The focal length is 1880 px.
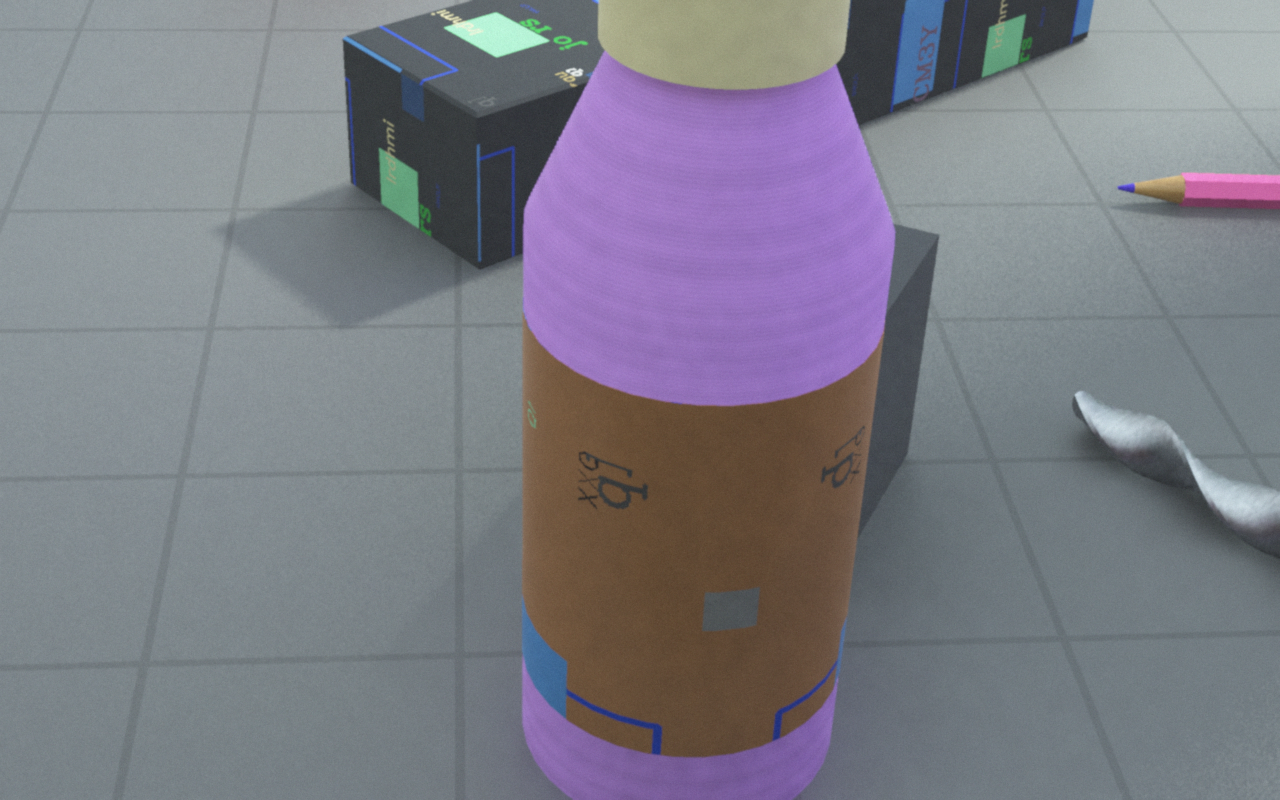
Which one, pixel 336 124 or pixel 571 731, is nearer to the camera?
pixel 571 731

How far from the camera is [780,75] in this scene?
0.22m

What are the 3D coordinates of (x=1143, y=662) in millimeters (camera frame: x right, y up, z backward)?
(82, -43, -305)

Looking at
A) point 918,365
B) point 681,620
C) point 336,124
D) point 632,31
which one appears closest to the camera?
point 632,31

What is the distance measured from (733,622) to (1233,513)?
12.2cm

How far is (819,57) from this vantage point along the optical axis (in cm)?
21.8

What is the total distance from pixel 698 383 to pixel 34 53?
0.31m

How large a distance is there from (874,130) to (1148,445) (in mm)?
145

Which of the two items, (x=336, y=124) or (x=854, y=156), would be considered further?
(x=336, y=124)

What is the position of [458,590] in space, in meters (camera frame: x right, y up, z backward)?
(-0.030, -0.032, -0.313)

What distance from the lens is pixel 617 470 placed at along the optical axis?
0.24 m

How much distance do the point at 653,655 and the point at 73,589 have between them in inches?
4.38

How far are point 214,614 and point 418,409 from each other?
0.217 ft

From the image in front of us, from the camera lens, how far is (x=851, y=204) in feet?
0.75

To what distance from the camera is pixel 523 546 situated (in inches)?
10.51

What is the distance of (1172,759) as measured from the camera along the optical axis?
0.942 ft

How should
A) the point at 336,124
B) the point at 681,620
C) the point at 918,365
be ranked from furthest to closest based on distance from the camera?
the point at 336,124 > the point at 918,365 > the point at 681,620

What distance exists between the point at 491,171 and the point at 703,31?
18.1 centimetres

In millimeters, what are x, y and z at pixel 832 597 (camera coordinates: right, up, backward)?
(27, -27, -259)

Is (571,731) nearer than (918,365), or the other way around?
(571,731)

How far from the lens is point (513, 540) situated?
325 millimetres

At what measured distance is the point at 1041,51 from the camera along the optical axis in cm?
50.2

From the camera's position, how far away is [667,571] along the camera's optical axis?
0.801 ft
